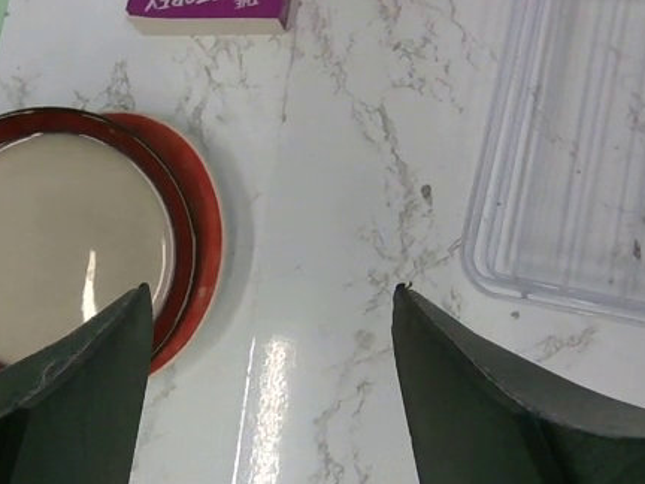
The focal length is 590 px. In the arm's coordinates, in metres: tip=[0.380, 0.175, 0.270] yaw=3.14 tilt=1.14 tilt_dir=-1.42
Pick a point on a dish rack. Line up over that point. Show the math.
Dish rack: pixel (641, 88)
Spot straight below the gripper: (397, 345)
Error right in the picture ~ 0.164 m
Error up in the picture ~ 0.154 m
Picture right, in the arm's axes = (cos(yaw), sin(yaw)) = (cos(3.14), sin(3.14)) = (-1.000, 0.002)
Picture up, in the arm's axes = (-sin(yaw), cos(yaw)) = (-0.002, -1.000)
Move = error right * picture right + error up * picture up = 0.164 * (-1.000, 0.002) + 0.154 * (-0.002, -1.000) = (-0.164, -0.154) m
New position = tip + move = (0.380, 0.175) + (-0.164, -0.154) = (0.216, 0.021) m
Length of the move = sqrt((-0.164)**2 + (-0.154)**2) = 0.225 m
Lined up to begin with (within 0.02 m)? 0.225 >= 0.02, so no
